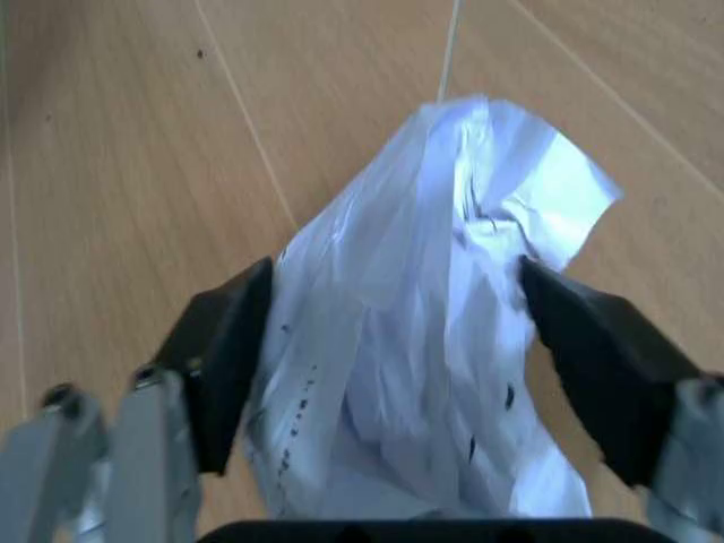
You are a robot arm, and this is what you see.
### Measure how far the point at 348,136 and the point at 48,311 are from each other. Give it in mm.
Just about 184 mm.

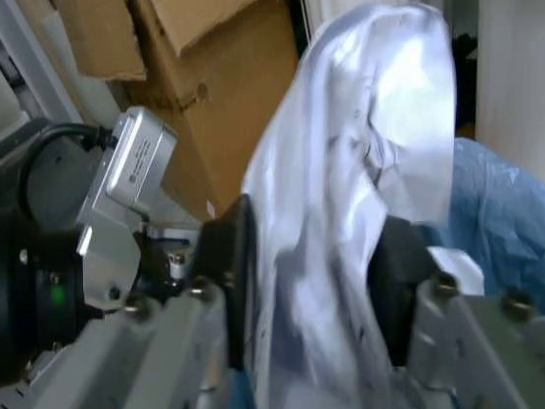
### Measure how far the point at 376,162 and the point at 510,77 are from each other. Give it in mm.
Just about 532 mm.

